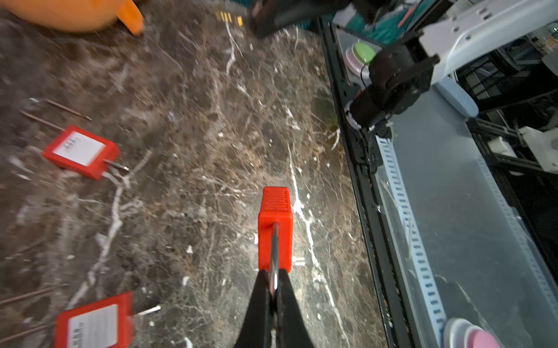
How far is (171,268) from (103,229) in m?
0.078

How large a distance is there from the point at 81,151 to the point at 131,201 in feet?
0.220

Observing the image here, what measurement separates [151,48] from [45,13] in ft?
0.356

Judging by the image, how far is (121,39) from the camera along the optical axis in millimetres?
288

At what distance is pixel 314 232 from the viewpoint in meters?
0.283

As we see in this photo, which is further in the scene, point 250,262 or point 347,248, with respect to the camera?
point 347,248

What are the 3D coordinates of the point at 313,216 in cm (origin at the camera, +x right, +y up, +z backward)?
(6.0, -6.8, -29.3)

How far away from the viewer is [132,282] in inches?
7.56

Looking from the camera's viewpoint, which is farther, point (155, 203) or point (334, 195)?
point (334, 195)

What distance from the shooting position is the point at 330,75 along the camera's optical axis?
1.474ft

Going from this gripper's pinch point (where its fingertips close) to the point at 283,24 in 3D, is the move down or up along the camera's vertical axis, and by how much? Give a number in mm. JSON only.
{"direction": "up", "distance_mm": 152}

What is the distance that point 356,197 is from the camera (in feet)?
1.106

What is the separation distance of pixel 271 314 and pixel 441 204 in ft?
1.596

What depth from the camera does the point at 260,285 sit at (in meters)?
0.081

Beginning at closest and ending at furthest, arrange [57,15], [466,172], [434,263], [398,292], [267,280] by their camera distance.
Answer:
[267,280]
[57,15]
[398,292]
[434,263]
[466,172]

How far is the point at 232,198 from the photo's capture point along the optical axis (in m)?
0.258

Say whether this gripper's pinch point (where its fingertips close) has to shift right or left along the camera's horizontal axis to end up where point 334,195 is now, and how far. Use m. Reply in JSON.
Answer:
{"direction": "right", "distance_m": 0.103}

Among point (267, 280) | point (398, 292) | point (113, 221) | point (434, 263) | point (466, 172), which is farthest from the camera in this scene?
point (466, 172)

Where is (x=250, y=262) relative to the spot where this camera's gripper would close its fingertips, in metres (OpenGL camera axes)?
(-0.026, -0.057, -0.143)

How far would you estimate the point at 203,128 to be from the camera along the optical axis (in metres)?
0.282

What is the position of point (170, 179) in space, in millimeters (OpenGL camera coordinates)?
(-125, -13, -241)

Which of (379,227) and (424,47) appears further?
(379,227)

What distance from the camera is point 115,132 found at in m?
0.238

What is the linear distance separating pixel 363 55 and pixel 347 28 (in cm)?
15.9

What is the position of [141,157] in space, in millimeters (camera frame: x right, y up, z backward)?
(-160, 12, -238)

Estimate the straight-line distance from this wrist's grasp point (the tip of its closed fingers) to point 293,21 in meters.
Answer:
0.166

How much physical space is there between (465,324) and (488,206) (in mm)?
321
